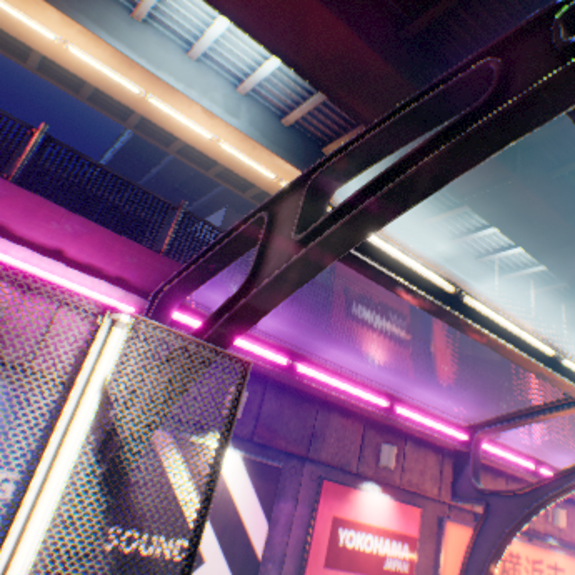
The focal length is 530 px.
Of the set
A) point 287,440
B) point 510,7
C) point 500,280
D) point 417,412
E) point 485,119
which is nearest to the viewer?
point 485,119

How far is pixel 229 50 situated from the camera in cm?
1558

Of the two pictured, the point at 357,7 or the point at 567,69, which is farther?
the point at 357,7

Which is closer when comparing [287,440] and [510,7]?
[287,440]

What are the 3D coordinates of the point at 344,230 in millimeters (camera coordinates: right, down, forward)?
(500, -500, 4524)

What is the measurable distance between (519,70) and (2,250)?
269 inches

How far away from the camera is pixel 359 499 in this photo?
33.6ft

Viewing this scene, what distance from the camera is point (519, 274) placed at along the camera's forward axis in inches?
880

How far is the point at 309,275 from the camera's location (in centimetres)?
503

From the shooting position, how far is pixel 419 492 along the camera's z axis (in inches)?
445

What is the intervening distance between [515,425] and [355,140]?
7.88 meters

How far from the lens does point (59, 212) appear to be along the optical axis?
27.2 ft

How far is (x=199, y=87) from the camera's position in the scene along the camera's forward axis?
15.8 meters

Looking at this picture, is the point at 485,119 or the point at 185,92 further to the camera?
the point at 185,92

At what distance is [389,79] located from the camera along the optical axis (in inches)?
506

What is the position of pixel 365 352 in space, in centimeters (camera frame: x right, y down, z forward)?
(169, 132, 1124)

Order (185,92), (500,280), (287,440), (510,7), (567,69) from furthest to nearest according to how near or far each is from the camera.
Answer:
(500,280)
(185,92)
(510,7)
(287,440)
(567,69)

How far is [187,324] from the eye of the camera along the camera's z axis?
26.3 feet

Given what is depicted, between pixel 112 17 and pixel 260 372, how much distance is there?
11.1 metres

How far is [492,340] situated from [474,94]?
406 cm

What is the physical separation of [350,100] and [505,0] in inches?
179

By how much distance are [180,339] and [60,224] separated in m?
4.61

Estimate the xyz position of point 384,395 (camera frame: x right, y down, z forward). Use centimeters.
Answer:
(183, 196, 995)
